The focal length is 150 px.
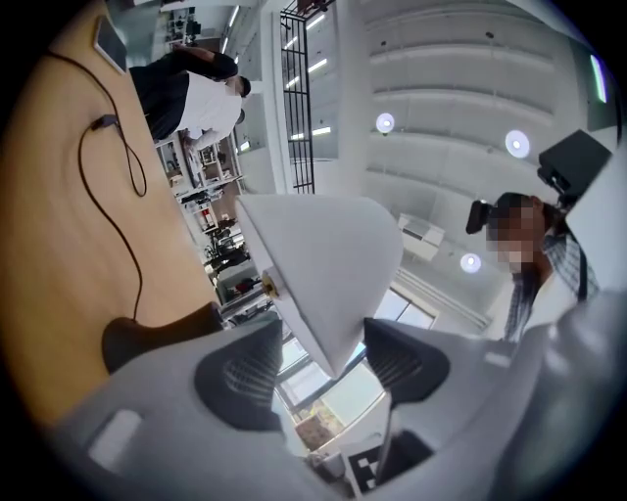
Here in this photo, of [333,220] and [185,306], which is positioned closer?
[333,220]

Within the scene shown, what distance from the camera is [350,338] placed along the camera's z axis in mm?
91

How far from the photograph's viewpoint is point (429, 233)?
324.3 centimetres

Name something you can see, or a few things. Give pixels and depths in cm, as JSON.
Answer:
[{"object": "lampshade", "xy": [324, 264], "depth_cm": 9.1}]

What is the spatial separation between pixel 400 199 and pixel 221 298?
535.4 centimetres

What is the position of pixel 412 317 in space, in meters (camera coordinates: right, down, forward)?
(2.551, 1.867, 3.396)

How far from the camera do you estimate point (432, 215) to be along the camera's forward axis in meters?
3.36

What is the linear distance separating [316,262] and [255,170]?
471.1cm

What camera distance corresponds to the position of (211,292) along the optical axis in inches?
20.14

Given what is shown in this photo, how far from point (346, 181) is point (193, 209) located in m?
5.02

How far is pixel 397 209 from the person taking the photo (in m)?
4.11

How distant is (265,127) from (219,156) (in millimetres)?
1148

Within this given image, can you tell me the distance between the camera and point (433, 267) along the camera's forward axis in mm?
3766

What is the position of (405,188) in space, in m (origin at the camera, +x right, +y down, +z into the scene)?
(2.440, -1.723, 3.659)

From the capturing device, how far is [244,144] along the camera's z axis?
11.720ft

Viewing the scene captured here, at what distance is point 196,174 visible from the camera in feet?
3.88

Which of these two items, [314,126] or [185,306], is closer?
[185,306]
